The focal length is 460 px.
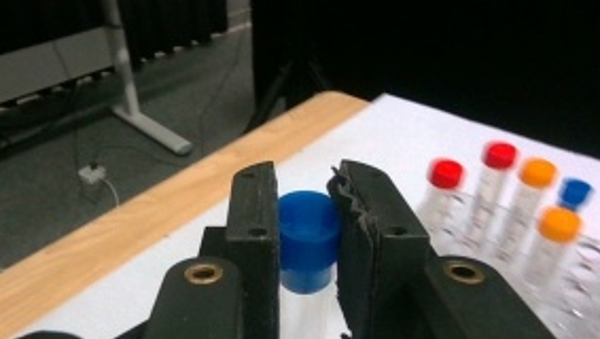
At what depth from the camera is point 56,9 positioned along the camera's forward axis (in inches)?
69.10

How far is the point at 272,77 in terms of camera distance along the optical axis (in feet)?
5.29

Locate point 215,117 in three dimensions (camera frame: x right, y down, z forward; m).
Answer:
(-0.350, -0.212, 1.868)

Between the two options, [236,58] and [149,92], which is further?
[236,58]

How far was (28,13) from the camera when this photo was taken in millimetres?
1675

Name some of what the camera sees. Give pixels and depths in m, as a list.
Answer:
- blue cap (306, 236): 0.091 m

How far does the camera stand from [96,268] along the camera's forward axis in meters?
0.41

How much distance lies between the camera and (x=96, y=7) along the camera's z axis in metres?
1.89

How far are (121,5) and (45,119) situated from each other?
2.127 ft

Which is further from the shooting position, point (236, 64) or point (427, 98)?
point (236, 64)

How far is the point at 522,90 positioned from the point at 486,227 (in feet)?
2.69

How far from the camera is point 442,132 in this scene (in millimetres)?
592

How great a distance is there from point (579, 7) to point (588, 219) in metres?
0.63

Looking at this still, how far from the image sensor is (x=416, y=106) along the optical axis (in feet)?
2.13

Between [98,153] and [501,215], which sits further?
[98,153]

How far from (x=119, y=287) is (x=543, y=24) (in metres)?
0.96

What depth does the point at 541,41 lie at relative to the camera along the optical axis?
987 millimetres

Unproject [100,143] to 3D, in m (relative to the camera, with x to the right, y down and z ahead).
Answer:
(-0.762, -0.102, 1.699)
